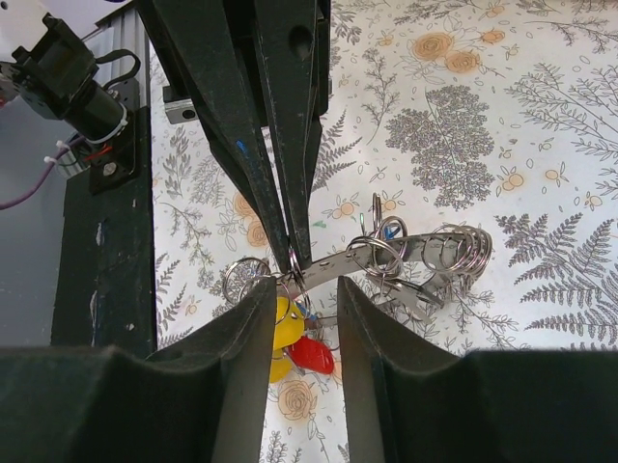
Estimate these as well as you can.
(1) What distance lies between the red key near [310, 354] and the tips of the gripper (metres)? Roughly is fine.
Solution: approx. 0.12m
(2) The yellow key near [291, 328] within 0.01m of the fingers' ends? (Y/N)
Solution: N
